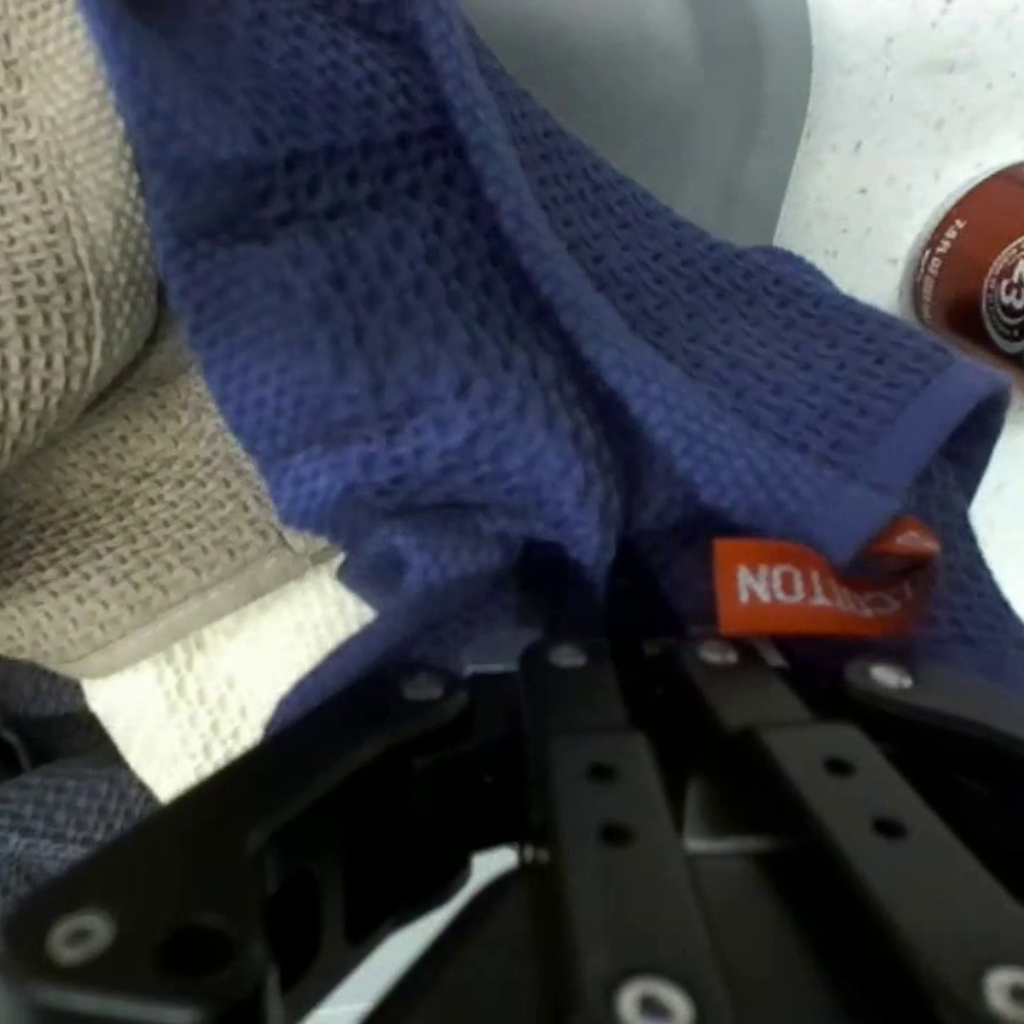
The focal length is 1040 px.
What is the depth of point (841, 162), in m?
0.265
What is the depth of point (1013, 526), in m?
0.351
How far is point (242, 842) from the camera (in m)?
0.096
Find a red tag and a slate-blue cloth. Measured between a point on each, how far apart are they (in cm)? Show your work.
Red tag: at (787, 595), depth ≈ 13.1 cm
Slate-blue cloth: at (515, 367), depth ≈ 14.0 cm
Difference in the image plane ≈ 4.4 cm
Depth difference = 14.0 − 13.1 = 0.9 cm
Total distance = √(difference in the image plane² + depth difference²) = √(4.4² + 0.9²) = 4.5 cm
